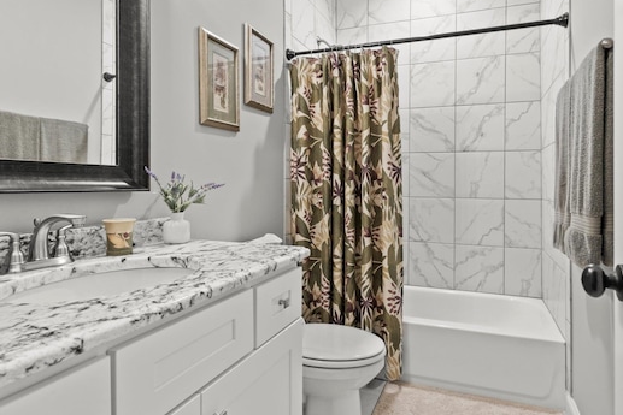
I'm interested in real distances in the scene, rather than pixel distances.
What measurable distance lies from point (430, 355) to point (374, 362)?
683 millimetres

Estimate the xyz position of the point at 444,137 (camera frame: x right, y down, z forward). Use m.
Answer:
(0.94, -0.49, 2.77)

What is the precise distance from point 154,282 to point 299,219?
3.77 ft

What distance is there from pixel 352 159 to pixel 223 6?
0.94m

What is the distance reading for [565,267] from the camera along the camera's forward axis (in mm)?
1810

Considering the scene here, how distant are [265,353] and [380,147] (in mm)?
1284

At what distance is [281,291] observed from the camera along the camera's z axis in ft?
3.80

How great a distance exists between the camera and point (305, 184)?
2.19 m

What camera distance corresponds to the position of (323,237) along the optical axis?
7.12ft

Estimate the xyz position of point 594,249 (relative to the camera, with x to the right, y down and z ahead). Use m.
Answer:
(0.83, 0.12, 1.13)

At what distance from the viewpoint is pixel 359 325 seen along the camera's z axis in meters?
2.14

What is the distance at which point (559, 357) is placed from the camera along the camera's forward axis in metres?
1.89

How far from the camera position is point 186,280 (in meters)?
0.89

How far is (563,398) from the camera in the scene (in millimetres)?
1902

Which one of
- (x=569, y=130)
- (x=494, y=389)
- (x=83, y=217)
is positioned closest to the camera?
(x=83, y=217)

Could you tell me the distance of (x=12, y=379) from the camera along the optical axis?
0.49m

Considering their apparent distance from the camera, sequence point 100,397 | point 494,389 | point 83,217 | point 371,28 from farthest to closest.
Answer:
point 371,28 → point 494,389 → point 83,217 → point 100,397

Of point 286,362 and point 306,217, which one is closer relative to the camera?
point 286,362

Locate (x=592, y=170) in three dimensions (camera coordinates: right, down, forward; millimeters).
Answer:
(821, -109, 1119)

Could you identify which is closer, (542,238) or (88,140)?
(88,140)

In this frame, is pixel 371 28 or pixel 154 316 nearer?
pixel 154 316

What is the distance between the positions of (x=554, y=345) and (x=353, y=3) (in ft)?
8.80

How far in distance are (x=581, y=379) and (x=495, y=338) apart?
0.42 meters
